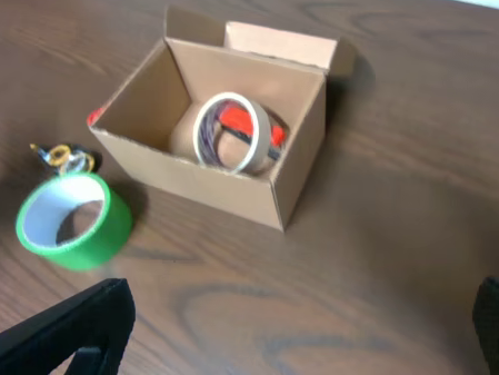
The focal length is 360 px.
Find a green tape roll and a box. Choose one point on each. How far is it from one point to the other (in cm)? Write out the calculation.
Green tape roll: at (71, 190), depth ≈ 38.3 cm
Box: at (213, 57), depth ≈ 39.7 cm
Offset across the image ≈ 20.9 cm
Depth offset = 39.7 - 38.3 = 1.4 cm
Straight-line distance = sqrt(offset across the image^2 + depth offset^2) = sqrt(20.9^2 + 1.4^2) = 20.9 cm
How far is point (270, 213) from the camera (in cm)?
34.6
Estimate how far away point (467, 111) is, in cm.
45.3
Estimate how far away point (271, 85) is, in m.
0.395
